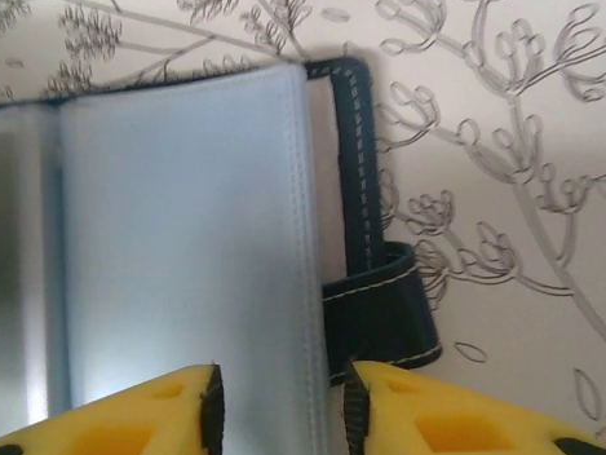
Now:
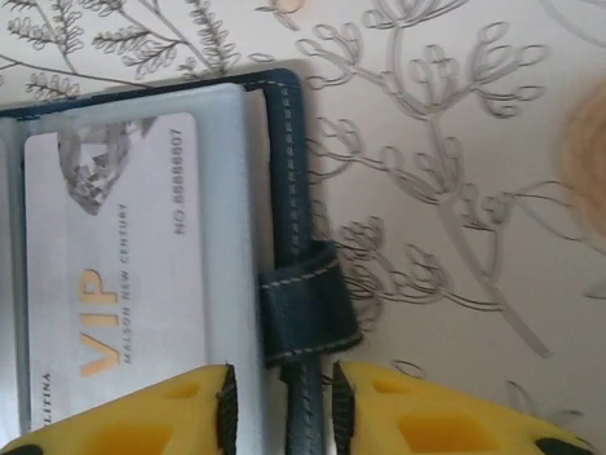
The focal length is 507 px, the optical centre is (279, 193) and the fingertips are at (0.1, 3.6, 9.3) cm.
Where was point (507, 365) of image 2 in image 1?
[574, 352]
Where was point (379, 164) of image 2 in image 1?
[455, 137]
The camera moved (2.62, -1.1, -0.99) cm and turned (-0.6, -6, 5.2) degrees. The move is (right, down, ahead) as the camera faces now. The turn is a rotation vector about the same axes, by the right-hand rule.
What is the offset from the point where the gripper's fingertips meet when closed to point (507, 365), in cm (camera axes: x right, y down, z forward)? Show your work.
Same point in image 1: (574, 352)
Lens distortion: small
Corrected for the turn = (574, 352) rotated by (0.6, 6, -5.2) degrees = (663, 326)
Shift in x = 663 - 507 = 156 px
Pixels from centre = 663 - 279 = 384 px
Depth = (focal length · move right - pixels from centre · move ahead) / shift = (507 · 2.62 - 384 · (-0.99)) / 156 = (1328.34 - (-380.16)) / 156 = 1708.5 / 156 = 11.0 cm
Right of the camera = (x - centre x) · depth / focal length = (507 - 279) · 11.0 / 507 = 4.9 cm
Down from the camera = (y - centre y) · depth / focal length = (365 - 193) · 11.0 / 507 = 3.7 cm
From the fingertips = (right, down, depth) - fingertips = (4.9, 3.7, 11.0) - (0.1, 3.6, 9.3) = (4.8, 0.1, 1.7) cm
Between the fingers? maybe
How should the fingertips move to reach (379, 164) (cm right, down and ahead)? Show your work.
Same point in image 1: (455, 137)
Lens distortion: small
Corrected for the turn = (455, 137) rotated by (0.6, 6, -5.2) degrees = (511, 110)
Shift in x = 511 - 379 = 132 px
Pixels from centre = 511 - 279 = 232 px
Depth = (focal length · move right - pixels from centre · move ahead) / shift = (507 · 2.62 - 232 · (-0.99)) / 132 = (1328.34 - (-229.68)) / 132 = 1558.02 / 132 = 11.8 cm
Right of the camera = (x - centre x) · depth / focal length = (379 - 279) · 11.8 / 507 = 2.3 cm
Down from the camera = (y - centre y) · depth / focal length = (164 - 193) · 11.8 / 507 = -0.7 cm
From the fingertips = (right, down, depth) - fingertips = (2.3, -0.7, 11.8) - (0.1, 3.6, 9.3) = (2.2, -4.3, 2.5) cm
Between the fingers? no
